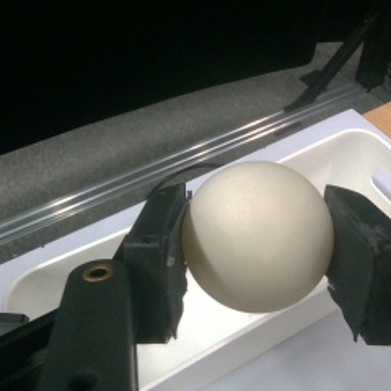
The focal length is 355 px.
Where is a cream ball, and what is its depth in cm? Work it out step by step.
Position in the image: (253, 237)
Edge pixels: (258, 162), (258, 312)
Span in the image = 312 - 162 = 150 px
Physical span ≈ 3.8 cm
Distance from the camera = focal length × physical span / span in the image = 355 × 3.8 / 150 = 9.0 cm
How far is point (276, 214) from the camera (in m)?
0.085
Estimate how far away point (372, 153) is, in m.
0.276
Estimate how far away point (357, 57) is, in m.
1.574
